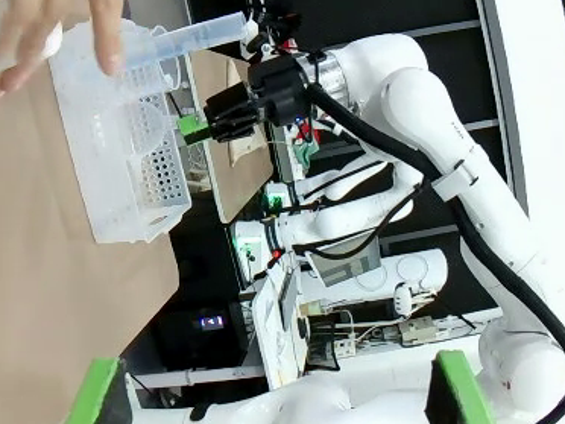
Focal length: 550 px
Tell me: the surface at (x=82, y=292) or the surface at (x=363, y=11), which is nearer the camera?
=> the surface at (x=82, y=292)
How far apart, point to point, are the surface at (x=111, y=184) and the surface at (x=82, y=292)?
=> 0.14 m
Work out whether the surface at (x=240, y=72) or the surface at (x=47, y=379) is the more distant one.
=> the surface at (x=240, y=72)
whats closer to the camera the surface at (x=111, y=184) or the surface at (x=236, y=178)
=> the surface at (x=111, y=184)
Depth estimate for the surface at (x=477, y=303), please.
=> 4.71 m
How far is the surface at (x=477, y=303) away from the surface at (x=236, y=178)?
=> 3.43 m
